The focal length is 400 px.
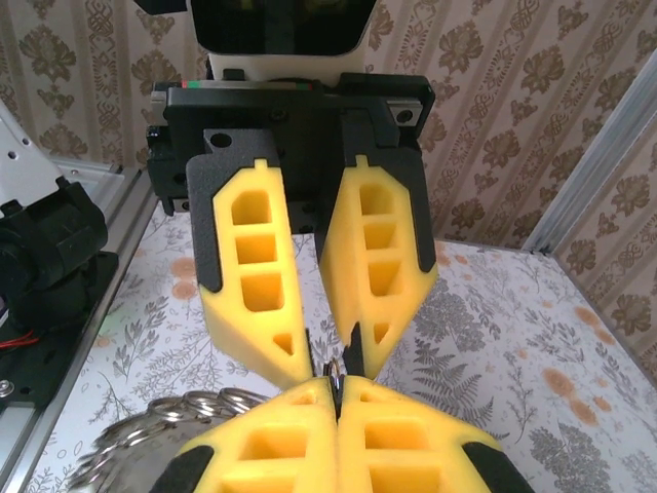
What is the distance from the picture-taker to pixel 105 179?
61.6cm

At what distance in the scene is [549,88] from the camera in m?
0.634

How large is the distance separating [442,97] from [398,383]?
0.439 metres

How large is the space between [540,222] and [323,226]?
774 mm

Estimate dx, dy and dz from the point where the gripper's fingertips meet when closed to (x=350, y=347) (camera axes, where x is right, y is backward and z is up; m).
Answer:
(0.004, -0.024, 0.006)

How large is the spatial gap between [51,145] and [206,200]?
67.0cm

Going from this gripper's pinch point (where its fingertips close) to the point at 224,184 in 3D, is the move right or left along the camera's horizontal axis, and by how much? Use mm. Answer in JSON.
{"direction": "left", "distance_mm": 32}

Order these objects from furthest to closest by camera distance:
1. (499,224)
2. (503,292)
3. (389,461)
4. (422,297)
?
(499,224), (503,292), (422,297), (389,461)

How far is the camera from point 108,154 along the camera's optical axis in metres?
0.641

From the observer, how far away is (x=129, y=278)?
0.477m

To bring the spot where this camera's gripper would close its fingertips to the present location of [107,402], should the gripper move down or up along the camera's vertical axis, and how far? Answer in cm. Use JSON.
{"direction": "down", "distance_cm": 10.6}

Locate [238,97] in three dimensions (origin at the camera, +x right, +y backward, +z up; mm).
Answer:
(-29, -127, 47)

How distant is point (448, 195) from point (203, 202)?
0.690 m

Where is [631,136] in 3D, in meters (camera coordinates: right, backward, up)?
(0.502, -0.662, 0.184)

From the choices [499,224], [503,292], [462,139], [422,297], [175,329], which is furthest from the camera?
[499,224]

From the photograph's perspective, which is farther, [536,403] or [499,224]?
[499,224]

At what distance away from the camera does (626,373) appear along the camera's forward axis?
55.1 cm

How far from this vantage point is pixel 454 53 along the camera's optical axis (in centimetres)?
59.0

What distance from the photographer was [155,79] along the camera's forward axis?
22.68 inches

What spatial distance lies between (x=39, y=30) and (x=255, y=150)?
0.601m

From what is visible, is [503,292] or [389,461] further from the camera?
[503,292]

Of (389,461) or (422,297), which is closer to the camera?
(389,461)

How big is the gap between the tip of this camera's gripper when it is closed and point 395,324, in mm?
29

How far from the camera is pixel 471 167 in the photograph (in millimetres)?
714

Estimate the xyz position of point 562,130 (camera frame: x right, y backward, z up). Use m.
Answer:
(0.396, -0.681, 0.198)

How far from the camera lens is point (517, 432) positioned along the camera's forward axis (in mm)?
436
